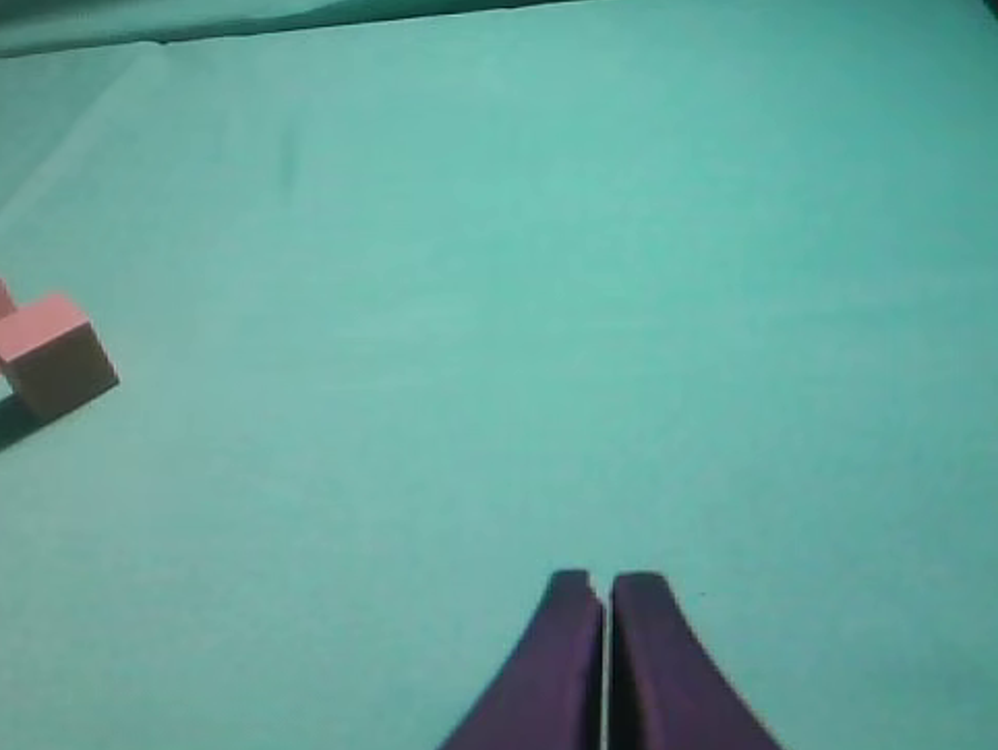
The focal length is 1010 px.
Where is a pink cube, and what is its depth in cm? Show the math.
Pixel: (48, 351)
Edges: (25, 309), (74, 407)
Span in the image = √((74 − 25)² + (407 − 309)²) = 110 px
True span ≈ 3.9 cm
Depth = focal length × true span ÷ span in the image = 1010 × 3.9 ÷ 110 = 35.8 cm
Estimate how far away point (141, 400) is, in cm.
35.7
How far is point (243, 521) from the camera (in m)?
0.305
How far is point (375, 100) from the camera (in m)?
0.550
